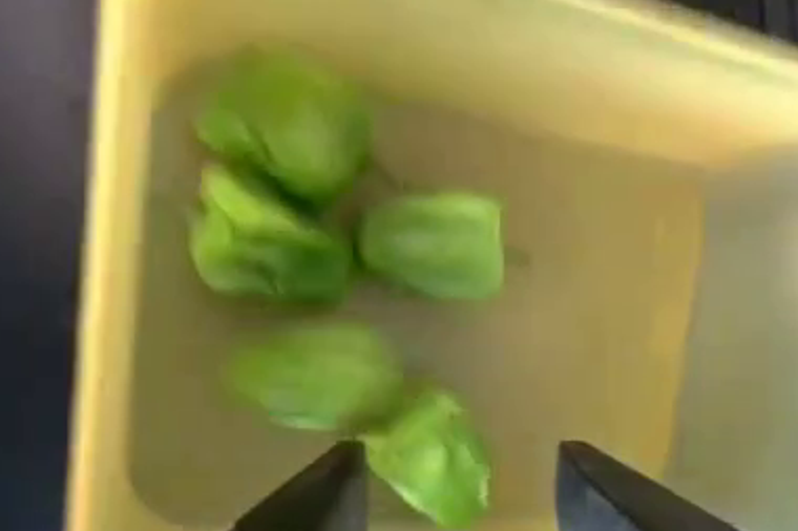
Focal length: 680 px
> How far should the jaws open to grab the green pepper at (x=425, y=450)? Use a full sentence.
In reality, the green pepper at (x=425, y=450) is 0.023 meters wide.
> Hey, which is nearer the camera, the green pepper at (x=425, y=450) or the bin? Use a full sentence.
Depth-wise, of the green pepper at (x=425, y=450) and the bin, the nearer is the green pepper.
